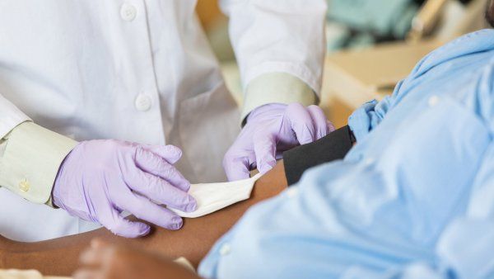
**Question:** Judge whether the spot at (9, 216) lies more than 70cm away from the camera. True or false?
**Answer:** True.

**Question:** The black tourniquet band seen at (317, 153) is how far from the camera (centimetres)?
**Answer:** 113.6

**Question:** Would the spot at (256, 40) be farther from the viewpoint than the purple latex glove seen at (123, 186)? True or false?
**Answer:** True.

**Question:** What's the as-the-crow-flies distance from the purple latex glove seen at (123, 186) to the white gauze strip seen at (217, 196) (centimetres)?
**Answer:** 11.4

**Question:** What's the depth to the spot at (120, 178) (centimetres)?
**Answer:** 117.2

**Question:** What's the camera's distance to the white gauze strip seen at (217, 196) (centimetres)?
**Answer:** 117.9

